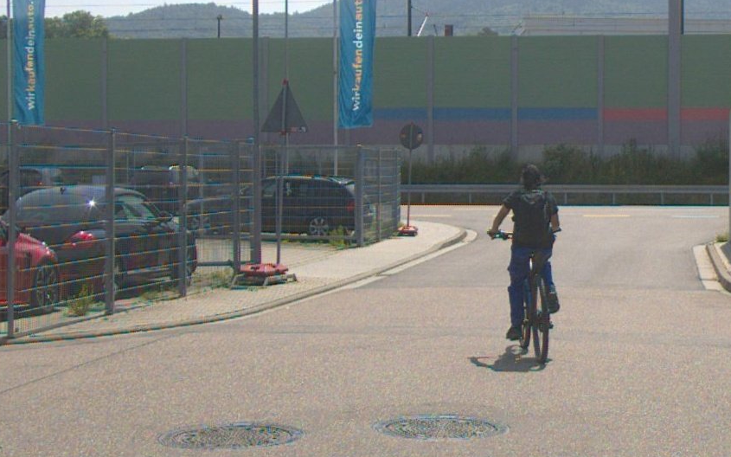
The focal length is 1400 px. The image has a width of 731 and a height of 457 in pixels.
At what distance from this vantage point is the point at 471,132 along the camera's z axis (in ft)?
201

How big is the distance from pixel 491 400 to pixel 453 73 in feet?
172

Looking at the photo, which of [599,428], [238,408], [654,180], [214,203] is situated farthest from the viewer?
[654,180]

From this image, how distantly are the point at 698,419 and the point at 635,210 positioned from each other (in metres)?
38.5

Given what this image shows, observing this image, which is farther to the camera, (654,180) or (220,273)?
(654,180)

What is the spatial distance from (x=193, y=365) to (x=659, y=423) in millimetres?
4420

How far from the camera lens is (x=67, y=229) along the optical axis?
51.7 feet

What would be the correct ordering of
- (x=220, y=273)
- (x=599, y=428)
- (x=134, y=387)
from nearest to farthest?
(x=599, y=428)
(x=134, y=387)
(x=220, y=273)

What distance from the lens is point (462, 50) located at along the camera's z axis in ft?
201

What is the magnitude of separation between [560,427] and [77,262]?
866cm

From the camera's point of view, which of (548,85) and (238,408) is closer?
(238,408)

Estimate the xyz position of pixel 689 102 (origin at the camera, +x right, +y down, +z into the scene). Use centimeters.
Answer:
(1392, -515, 5900)

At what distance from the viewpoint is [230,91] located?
63.9 m

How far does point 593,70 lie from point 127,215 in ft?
147

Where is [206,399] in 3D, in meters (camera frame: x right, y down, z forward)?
(-1.08, 1.11, 9.78)

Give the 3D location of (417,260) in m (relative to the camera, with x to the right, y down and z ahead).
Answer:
(1.02, 0.59, 27.46)

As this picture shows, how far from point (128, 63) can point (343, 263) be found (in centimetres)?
4121

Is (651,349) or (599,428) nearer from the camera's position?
(599,428)

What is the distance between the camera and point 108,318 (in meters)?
16.4

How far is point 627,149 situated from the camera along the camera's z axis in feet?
195

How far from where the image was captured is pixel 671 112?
59187mm

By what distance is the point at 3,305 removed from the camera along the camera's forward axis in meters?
16.4

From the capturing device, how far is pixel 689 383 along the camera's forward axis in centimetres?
1042
